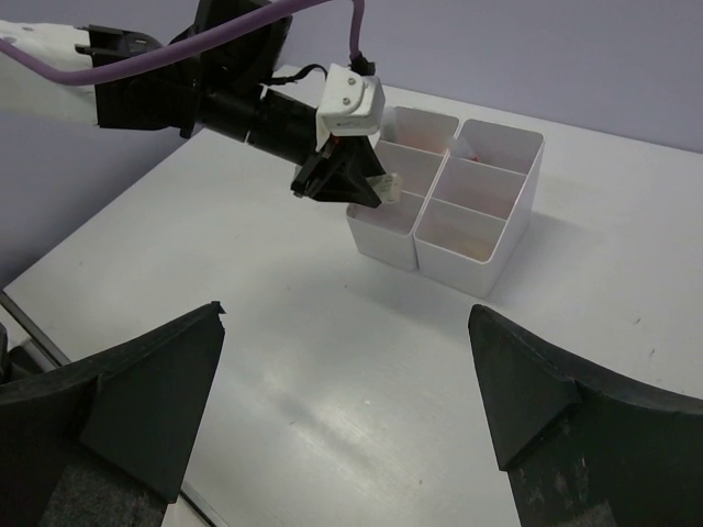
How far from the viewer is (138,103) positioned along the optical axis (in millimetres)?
328

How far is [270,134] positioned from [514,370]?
13.10 inches

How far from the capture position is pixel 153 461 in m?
0.101

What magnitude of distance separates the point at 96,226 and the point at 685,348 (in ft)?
2.799

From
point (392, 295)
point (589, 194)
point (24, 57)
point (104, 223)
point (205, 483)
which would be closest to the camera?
point (24, 57)

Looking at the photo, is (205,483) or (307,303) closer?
(205,483)

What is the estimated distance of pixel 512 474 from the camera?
0.351 feet

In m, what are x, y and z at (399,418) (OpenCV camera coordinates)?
(0.039, 0.162, 0.441)

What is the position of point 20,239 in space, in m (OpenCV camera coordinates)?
(-0.573, -0.035, 0.716)

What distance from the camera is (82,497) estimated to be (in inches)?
3.02

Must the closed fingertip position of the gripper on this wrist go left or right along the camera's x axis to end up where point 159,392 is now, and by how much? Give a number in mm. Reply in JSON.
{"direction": "left", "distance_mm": 43}

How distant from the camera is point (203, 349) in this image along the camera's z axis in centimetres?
13.2

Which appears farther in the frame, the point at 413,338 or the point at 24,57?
the point at 413,338

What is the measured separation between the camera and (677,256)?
49.0 centimetres

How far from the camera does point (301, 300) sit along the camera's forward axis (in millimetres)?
556

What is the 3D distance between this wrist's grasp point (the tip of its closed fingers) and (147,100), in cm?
27.9

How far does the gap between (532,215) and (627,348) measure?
20.3 centimetres

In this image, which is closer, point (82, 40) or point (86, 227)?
point (82, 40)

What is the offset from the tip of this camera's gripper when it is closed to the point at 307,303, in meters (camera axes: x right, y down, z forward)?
(-0.063, 0.036, 0.402)

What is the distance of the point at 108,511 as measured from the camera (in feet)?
0.276

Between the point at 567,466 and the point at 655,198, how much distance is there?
588 mm

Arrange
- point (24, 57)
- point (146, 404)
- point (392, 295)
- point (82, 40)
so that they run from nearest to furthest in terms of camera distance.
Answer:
point (146, 404)
point (24, 57)
point (82, 40)
point (392, 295)

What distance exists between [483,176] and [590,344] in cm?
21.4

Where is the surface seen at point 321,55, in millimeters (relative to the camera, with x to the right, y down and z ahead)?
(-81, -417, 871)

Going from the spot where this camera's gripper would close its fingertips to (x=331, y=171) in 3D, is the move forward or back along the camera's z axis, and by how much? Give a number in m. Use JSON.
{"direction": "forward", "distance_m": 0.249}

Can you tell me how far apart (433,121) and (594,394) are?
19.57 inches

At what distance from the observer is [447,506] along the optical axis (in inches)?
15.17
